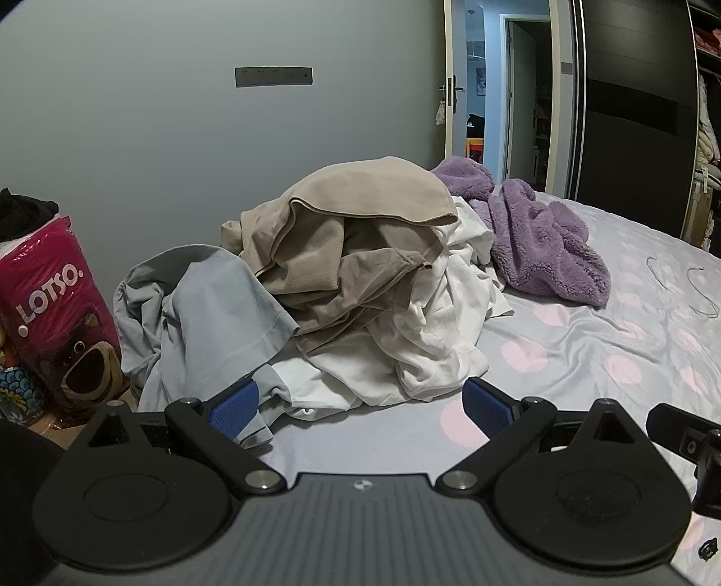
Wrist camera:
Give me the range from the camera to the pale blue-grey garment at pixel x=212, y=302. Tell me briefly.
About 14.2 inches.

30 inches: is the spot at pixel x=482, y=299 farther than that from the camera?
No

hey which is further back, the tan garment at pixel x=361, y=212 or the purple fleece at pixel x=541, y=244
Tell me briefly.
The purple fleece is deeper.

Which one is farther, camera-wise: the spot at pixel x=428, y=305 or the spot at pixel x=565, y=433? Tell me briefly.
The spot at pixel x=428, y=305 is farther.

